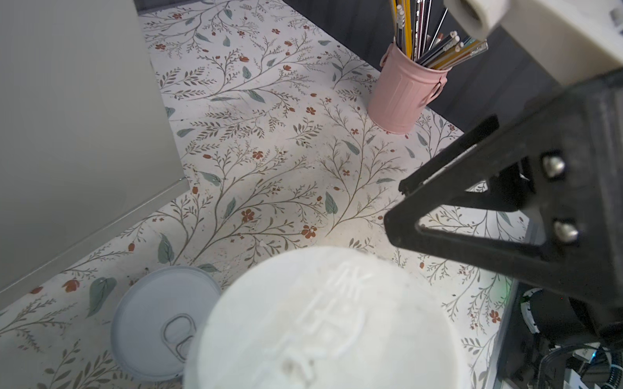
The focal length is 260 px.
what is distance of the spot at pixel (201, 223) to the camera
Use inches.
12.0 inches
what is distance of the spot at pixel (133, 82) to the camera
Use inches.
7.9 inches
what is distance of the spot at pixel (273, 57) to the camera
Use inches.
19.6 inches
